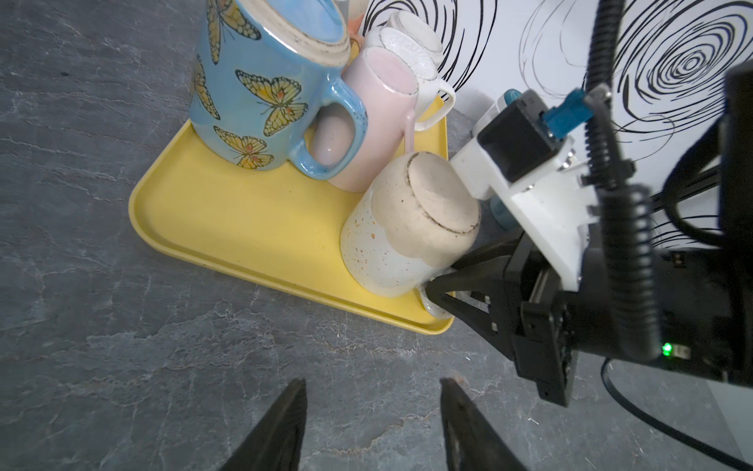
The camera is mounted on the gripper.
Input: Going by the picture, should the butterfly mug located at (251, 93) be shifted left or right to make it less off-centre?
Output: right
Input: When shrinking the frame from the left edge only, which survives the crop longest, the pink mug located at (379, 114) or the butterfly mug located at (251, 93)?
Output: the pink mug
